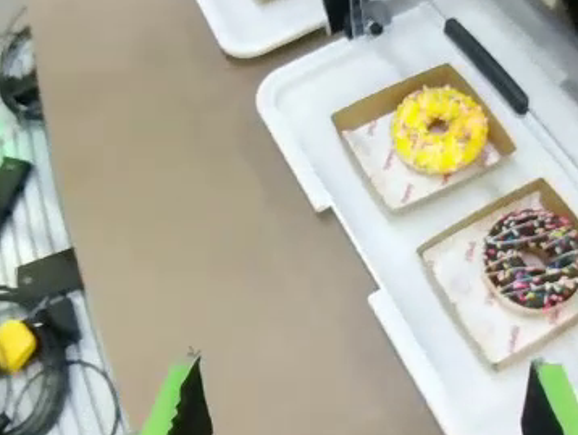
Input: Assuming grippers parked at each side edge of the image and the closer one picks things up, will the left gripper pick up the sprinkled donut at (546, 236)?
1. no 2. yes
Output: 1. no
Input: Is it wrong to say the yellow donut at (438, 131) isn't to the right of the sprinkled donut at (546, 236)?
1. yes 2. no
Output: 2. no
